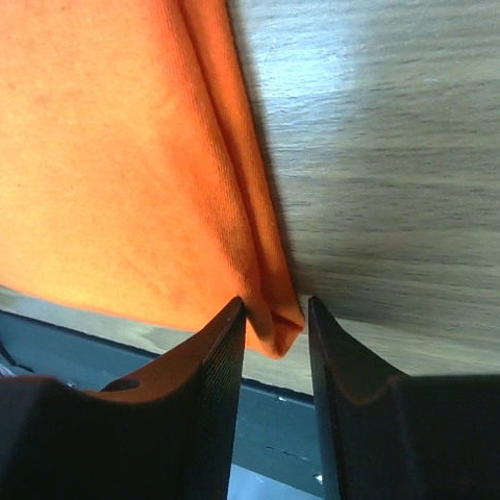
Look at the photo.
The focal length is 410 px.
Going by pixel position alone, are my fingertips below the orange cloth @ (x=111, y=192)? Yes.
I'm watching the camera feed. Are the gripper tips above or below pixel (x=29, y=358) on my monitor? The gripper tips appear above pixel (x=29, y=358) in the picture.
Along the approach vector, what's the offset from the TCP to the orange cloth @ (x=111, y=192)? About 0.027 meters, forward only.
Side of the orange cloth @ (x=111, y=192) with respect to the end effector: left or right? I'd say left.
